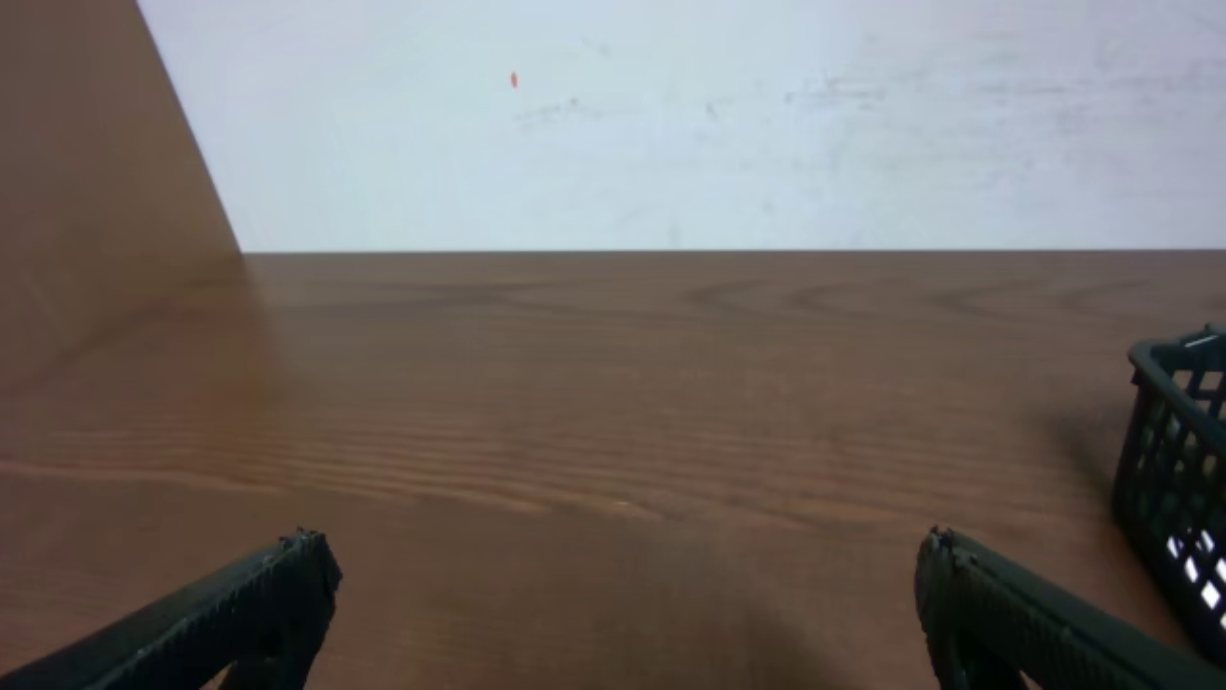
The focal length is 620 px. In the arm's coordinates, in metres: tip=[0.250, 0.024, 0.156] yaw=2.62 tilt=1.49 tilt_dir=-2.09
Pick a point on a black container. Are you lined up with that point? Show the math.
Black container: pixel (1171, 470)
Where the gripper would land, going straight down: below the picture
Gap right in the picture: about 0.225 m
Gap up in the picture: about 0.128 m
Picture right, in the arm's axes = (cos(yaw), sin(yaw)) = (cos(2.62), sin(2.62)) = (-0.867, 0.498)
Picture up, in the arm's axes = (-sin(yaw), cos(yaw)) = (-0.498, -0.867)
Move = gap right * picture right + gap up * picture up = 0.225 * (-0.867, 0.498) + 0.128 * (-0.498, -0.867) = (-0.259, 0.001) m
Goal = tip + move = (0.250, 0.024) + (-0.259, 0.001) = (-0.009, 0.025) m
Length of the move = sqrt((-0.259)^2 + 0.001^2) = 0.259 m
Lined up (within 0.02 m)? 0.259 >= 0.02, so no
